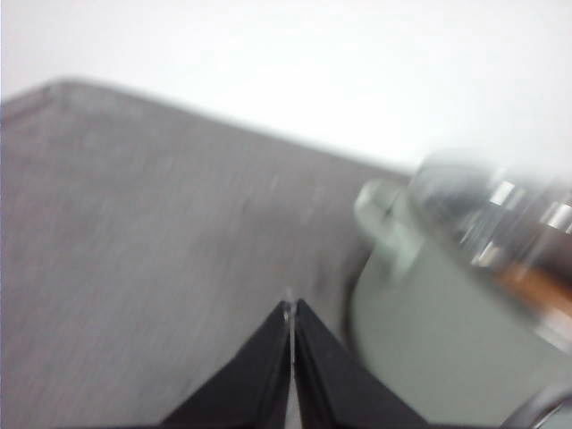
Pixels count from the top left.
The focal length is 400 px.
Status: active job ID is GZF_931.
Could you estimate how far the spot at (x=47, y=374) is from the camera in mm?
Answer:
about 247 mm
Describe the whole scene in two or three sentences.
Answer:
A dark grey, mostly bare surface stretches across a blurry image, with a plain pale background behind it. A rounded grey-green container with a transparent top stands on the right, with something orange-brown visible near its top. Dark gripper fingers reach in from the bottom edge.
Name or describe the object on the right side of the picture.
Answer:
It is a pale grey-green container or appliance with a handle-like part and a clear, shiny top.
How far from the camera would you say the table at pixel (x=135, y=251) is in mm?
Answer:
about 364 mm
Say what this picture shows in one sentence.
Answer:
A blurry view of a dark grey surface with a pale grey-green container, which has a clear top, on the right.
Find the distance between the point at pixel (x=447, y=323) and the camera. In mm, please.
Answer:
about 240 mm
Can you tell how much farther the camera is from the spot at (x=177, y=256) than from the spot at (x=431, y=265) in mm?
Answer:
about 124 mm
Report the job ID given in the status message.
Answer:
GZF_931
